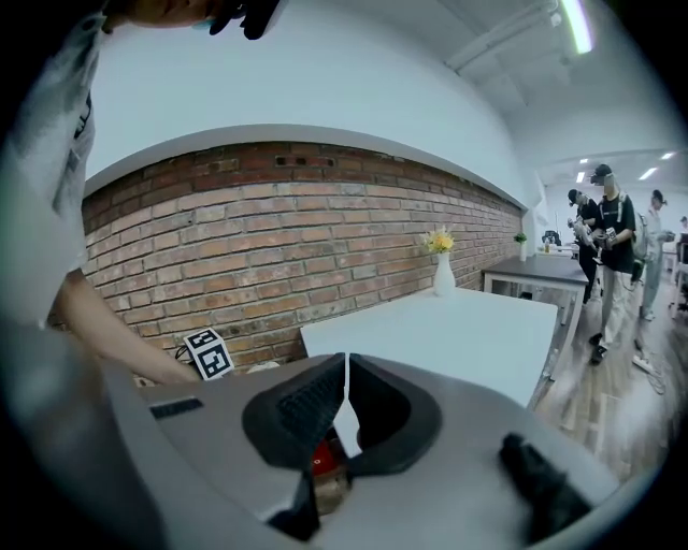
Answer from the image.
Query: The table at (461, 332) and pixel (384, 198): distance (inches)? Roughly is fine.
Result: 25 inches
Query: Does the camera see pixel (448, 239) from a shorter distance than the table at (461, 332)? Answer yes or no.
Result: no
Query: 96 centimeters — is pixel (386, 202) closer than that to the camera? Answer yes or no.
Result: yes
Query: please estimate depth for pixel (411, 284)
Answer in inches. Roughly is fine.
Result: 32 inches
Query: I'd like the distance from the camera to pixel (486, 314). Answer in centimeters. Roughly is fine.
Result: 46 centimeters
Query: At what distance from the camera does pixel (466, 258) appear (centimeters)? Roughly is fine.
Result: 102 centimeters
